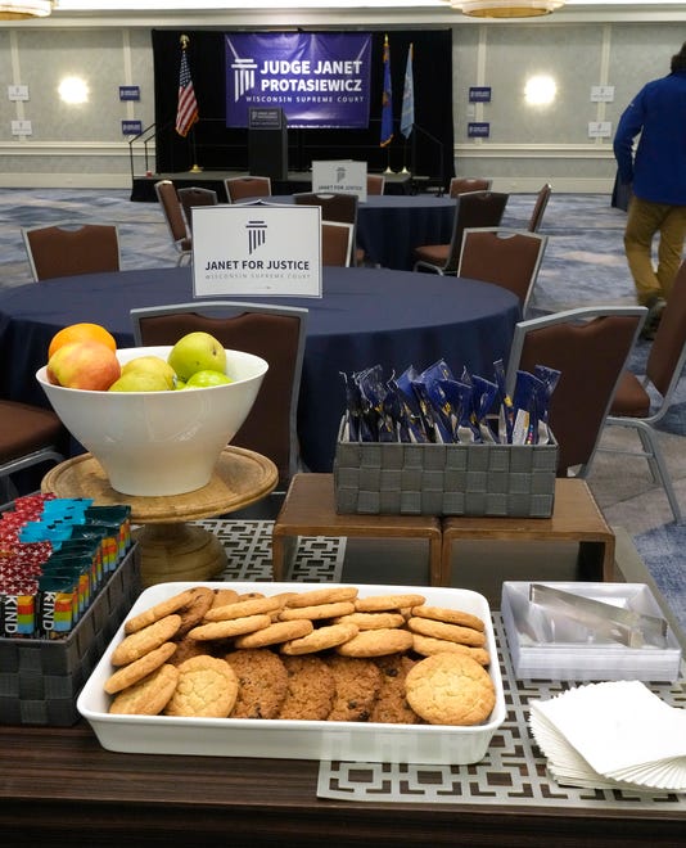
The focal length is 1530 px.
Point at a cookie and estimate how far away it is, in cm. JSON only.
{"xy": [450, 690], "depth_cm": 150.4}
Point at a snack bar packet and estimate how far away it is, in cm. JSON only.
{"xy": [504, 405], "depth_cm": 181.9}
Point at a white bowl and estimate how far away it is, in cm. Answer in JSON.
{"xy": [159, 425], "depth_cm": 171.1}
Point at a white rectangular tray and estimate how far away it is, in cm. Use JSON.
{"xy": [297, 733], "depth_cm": 146.8}
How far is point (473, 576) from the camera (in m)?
1.879
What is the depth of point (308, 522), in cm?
176.1
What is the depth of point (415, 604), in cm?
164.3
